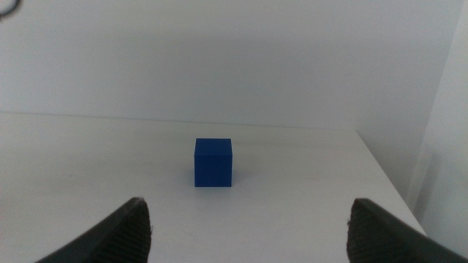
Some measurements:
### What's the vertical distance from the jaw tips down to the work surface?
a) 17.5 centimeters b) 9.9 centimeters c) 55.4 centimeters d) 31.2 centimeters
a) 17.5 centimeters

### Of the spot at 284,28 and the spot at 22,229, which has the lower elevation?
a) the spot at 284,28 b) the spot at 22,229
b) the spot at 22,229

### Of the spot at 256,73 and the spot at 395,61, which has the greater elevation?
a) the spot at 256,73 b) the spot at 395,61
b) the spot at 395,61

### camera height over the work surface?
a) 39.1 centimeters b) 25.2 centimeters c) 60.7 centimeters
b) 25.2 centimeters

